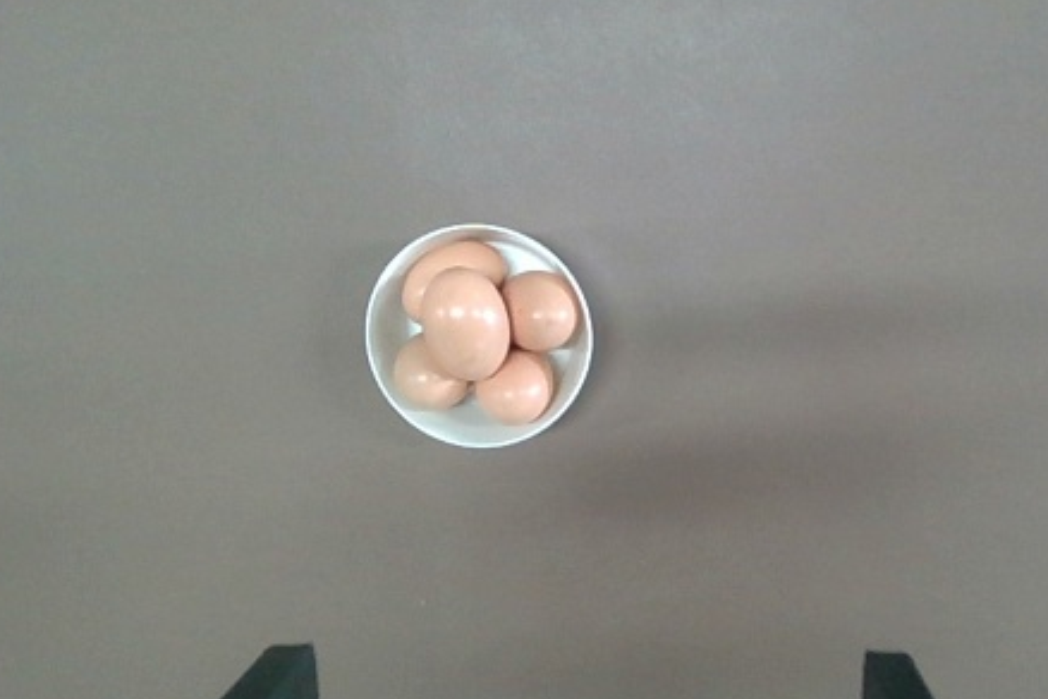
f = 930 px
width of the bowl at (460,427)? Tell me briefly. Best guess: 4.8 in.
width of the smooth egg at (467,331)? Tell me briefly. Best guess: 1.8 in.
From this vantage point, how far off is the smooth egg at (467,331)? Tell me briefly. About 18.3 in from the camera.
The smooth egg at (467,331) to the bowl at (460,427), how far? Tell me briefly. Best guess: 2.5 in.
